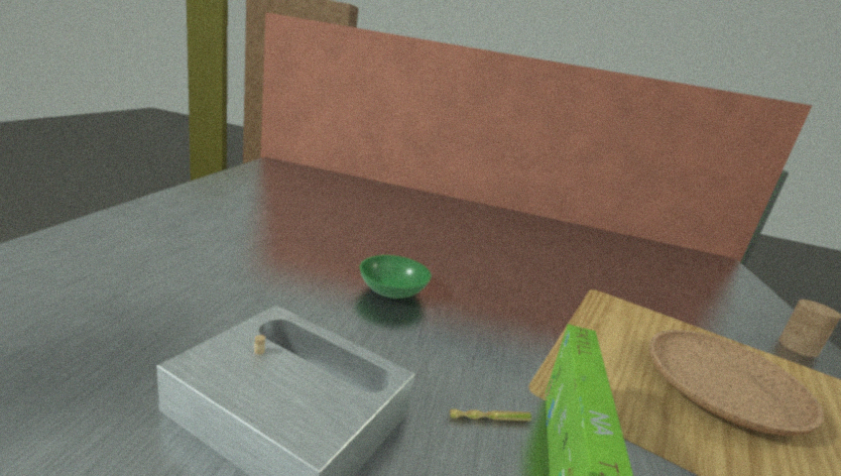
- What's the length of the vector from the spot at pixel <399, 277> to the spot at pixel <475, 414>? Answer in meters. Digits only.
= 0.243
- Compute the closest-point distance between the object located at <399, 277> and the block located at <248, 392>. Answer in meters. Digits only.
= 0.127
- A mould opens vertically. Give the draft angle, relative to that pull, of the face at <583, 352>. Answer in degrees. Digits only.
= 90
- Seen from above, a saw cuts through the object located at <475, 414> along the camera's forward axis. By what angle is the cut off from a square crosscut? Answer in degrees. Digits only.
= 7
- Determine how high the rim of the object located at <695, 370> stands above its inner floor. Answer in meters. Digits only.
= 0.018
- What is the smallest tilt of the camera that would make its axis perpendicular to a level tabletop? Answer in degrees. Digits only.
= 69
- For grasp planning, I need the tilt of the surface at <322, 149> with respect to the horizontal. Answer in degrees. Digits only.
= 90
